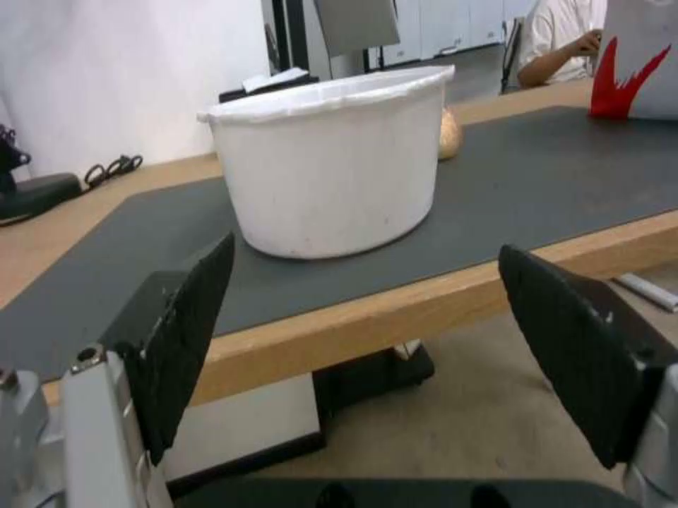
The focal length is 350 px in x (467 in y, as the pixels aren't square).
Q: If I drew a straight line from the bowl at (332, 168) to the point at (352, 263), how long would it be, in centimetres?
A: About 6.2 centimetres.
Q: Order the bowl at (332, 168) and the point at (241, 440) by distance to the camera: which is closest?
A: The bowl at (332, 168).
Q: Has the point at (66, 319) got more than 50 centimetres of space between it and the camera?
A: No.
Q: If I'm looking through this camera, how far away is the point at (352, 263), in centimetres?
A: About 28.1 centimetres.
Q: From the camera's point of view, is the point at (633, 44) more than 90 centimetres away?
A: No.
Q: Tell me if the point at (464, 40) is beyond 150 centimetres from the camera.
A: Yes.
